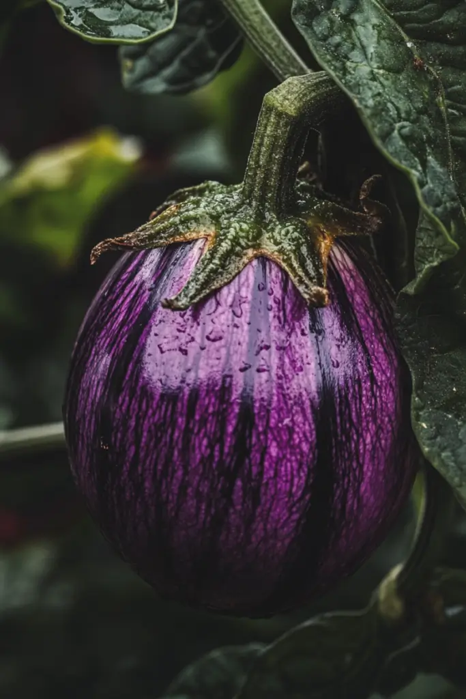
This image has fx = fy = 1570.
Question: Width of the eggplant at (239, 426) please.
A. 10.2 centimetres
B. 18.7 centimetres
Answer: A. 10.2 centimetres

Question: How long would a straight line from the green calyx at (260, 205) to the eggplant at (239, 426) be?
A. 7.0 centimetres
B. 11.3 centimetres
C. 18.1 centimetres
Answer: A. 7.0 centimetres

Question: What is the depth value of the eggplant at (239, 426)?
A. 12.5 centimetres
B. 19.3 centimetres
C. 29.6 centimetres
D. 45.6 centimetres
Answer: D. 45.6 centimetres

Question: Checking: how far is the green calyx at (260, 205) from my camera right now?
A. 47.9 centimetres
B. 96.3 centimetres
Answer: A. 47.9 centimetres

